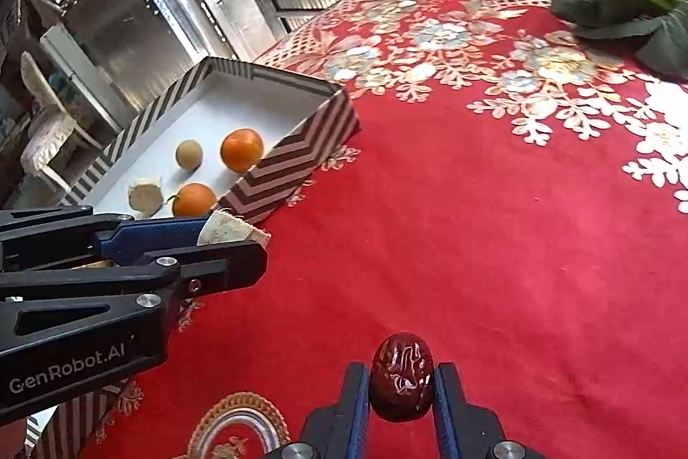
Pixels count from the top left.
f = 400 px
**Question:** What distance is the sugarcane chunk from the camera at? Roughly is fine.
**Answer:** 6 inches.

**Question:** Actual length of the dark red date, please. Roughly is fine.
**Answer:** 1 inch.

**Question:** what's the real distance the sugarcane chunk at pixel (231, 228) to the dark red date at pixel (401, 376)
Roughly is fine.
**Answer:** 4 inches.

